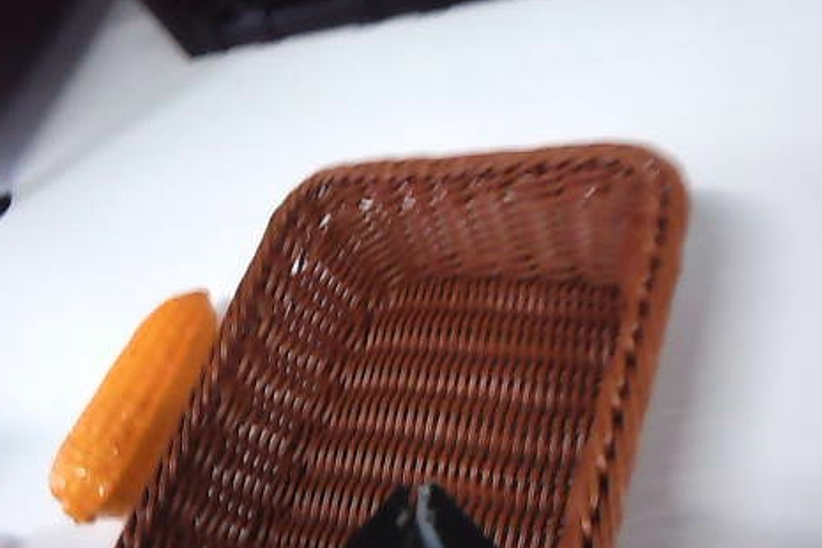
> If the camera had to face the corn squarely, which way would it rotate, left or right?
left
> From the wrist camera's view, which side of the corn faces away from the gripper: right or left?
left
